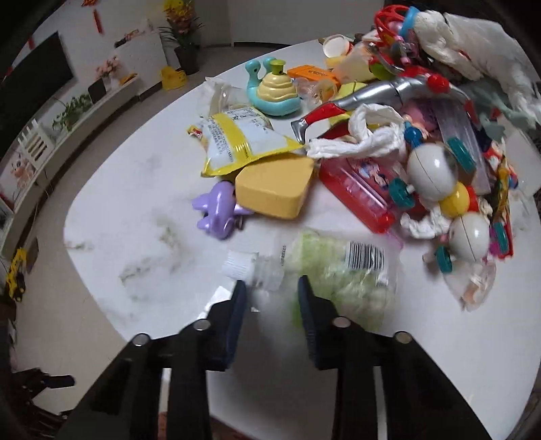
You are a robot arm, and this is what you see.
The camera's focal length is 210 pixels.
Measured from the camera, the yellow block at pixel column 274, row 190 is one hundred twenty-six millimetres away.
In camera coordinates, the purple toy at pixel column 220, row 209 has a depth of one hundred thirty-five millimetres.
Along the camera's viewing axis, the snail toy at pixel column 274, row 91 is one hundred seventy-seven millimetres out.
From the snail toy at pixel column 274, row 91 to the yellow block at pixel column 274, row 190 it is one hundred thirty millimetres.
